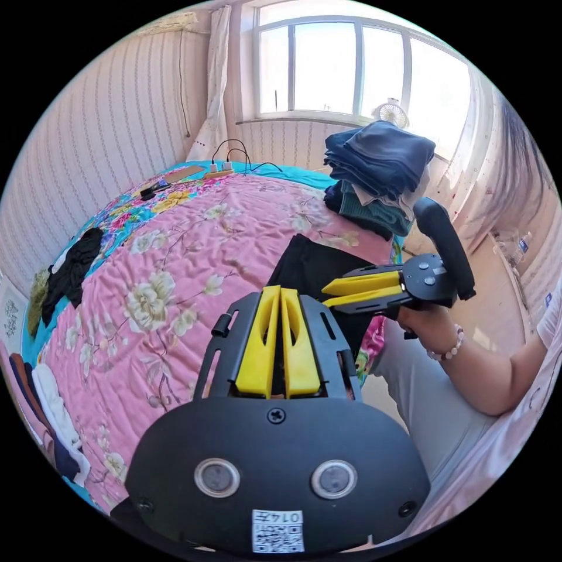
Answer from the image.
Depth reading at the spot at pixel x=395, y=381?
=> 28.7 centimetres
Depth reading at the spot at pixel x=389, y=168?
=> 31.0 centimetres
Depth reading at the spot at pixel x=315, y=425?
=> 4.2 centimetres
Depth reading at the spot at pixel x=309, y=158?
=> 122.6 centimetres
